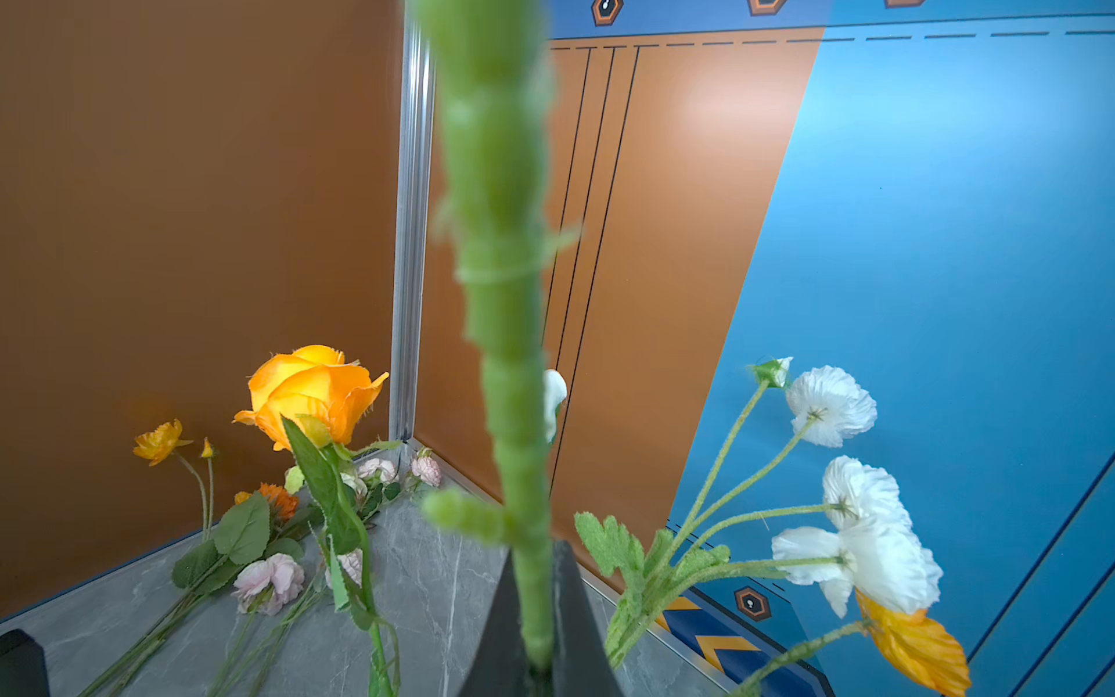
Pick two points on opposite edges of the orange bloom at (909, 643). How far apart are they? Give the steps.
True size ≈ 2.7 cm
Endpoints: (892, 663), (932, 620)
Size in the image = √((932 - 892)² + (663 - 620)²) = 59 px
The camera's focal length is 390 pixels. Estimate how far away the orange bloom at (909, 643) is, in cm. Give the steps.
Depth = focal length · true size / size in the image = 390 · 2.7 / 59 = 17.8 cm
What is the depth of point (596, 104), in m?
0.55
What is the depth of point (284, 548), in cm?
58.7
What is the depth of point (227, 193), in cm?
55.7
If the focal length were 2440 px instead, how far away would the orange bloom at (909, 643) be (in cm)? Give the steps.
Depth = focal length · true size / size in the image = 2440 · 2.7 / 59 = 111.7 cm
